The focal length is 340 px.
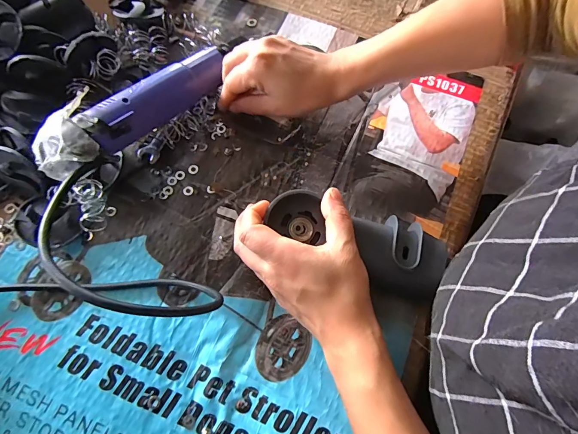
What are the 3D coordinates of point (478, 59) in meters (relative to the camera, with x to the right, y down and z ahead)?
(0.167, -0.139, 0.303)

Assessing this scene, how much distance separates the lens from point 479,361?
18.3 centimetres

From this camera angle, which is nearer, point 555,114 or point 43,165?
point 43,165

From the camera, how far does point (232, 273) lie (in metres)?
0.328

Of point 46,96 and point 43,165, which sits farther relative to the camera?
point 46,96

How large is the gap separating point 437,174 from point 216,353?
28.2cm

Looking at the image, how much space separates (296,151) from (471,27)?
7.42 inches

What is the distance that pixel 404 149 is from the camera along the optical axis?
373 millimetres

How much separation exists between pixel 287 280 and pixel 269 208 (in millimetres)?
65

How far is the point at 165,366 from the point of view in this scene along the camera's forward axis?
298 millimetres

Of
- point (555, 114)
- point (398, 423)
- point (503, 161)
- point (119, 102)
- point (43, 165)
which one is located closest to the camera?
point (398, 423)

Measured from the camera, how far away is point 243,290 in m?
0.323

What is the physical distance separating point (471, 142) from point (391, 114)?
9.1cm

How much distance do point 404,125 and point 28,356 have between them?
428mm

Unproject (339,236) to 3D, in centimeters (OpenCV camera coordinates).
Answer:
(4.0, 1.6, 27.0)

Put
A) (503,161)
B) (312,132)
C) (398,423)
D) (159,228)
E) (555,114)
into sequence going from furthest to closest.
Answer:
(555,114) → (503,161) → (312,132) → (159,228) → (398,423)

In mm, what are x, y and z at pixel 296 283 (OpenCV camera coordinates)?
(6, 50, 258)

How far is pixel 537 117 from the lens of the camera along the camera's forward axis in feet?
2.668

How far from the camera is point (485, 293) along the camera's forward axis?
0.211m

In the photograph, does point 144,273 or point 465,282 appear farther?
point 144,273

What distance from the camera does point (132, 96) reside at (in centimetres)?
31.2

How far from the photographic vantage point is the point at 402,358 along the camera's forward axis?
11.75 inches

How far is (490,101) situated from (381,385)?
33.5 cm
